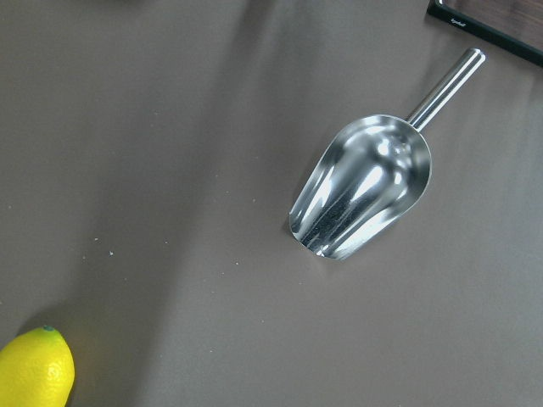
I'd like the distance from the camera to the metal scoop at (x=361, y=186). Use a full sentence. Relative to the camera, the metal scoop at (x=361, y=186) sits at a depth of 14.7 inches.
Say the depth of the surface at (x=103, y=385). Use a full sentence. The z-distance from the camera to the surface at (x=103, y=385) is 14.3 inches.
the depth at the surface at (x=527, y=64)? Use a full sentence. From where the picture was taken, the surface at (x=527, y=64) is about 16.6 inches away.
